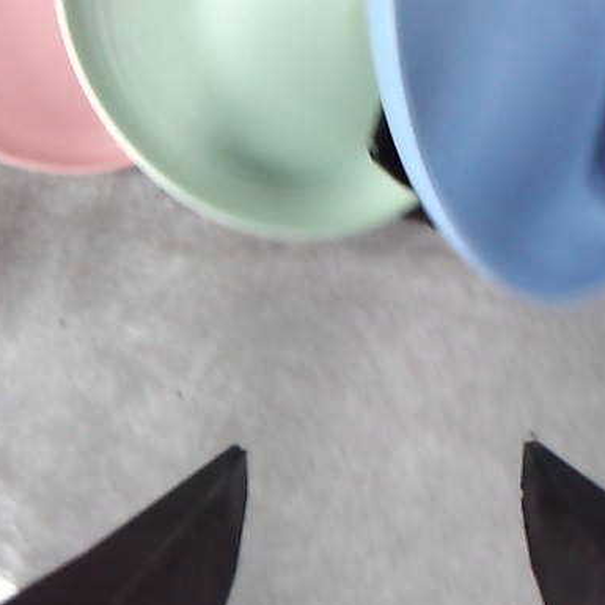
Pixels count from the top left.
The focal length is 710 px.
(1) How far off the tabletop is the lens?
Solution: about 32.0 cm
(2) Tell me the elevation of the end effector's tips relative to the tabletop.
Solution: about 20.4 cm
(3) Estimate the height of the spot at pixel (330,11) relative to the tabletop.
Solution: about 6.3 cm
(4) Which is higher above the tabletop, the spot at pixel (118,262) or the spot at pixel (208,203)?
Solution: the spot at pixel (208,203)
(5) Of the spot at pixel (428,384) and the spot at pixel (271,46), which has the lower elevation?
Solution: the spot at pixel (428,384)
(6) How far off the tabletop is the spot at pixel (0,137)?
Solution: about 8.2 cm
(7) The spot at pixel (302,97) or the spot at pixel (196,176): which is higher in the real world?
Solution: the spot at pixel (196,176)
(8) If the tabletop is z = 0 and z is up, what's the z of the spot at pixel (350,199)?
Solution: about 4.5 cm
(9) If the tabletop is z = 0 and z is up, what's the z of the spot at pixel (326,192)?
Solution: about 5.0 cm
